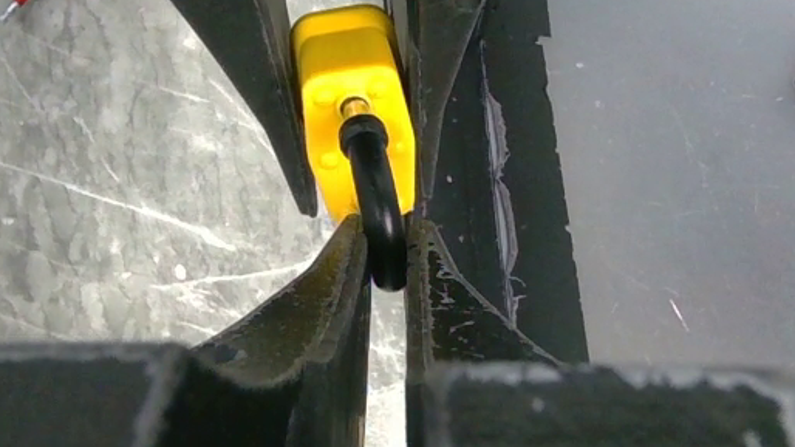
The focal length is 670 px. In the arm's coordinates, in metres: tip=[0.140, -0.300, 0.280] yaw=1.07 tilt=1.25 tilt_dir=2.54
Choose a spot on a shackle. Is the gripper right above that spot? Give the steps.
Shackle: at (376, 187)
Spot straight below the gripper: (273, 332)
Offset right in the picture ≈ -0.007 m (as if seen from straight overhead; perspective puts the point's pixel right of the landing spot)
Offset up in the picture ≈ 0.007 m
Picture right, in the arm's axes = (cos(yaw), sin(yaw)) = (cos(1.07), sin(1.07)) = (0.480, 0.877)
Picture up, in the arm's axes = (-sin(yaw), cos(yaw)) = (-0.877, 0.480)
Move = offset right × picture right + offset up × picture up = -0.007 × (0.480, 0.877) + 0.007 × (-0.877, 0.480) = (-0.009, -0.003) m
New position = tip + move = (0.140, -0.300) + (-0.009, -0.003) = (0.131, -0.303) m
Distance to move = √((-0.009)² + (-0.003)²) = 0.009 m
Lined up (within 0.02 m)? 0.009 < 0.02, so yes
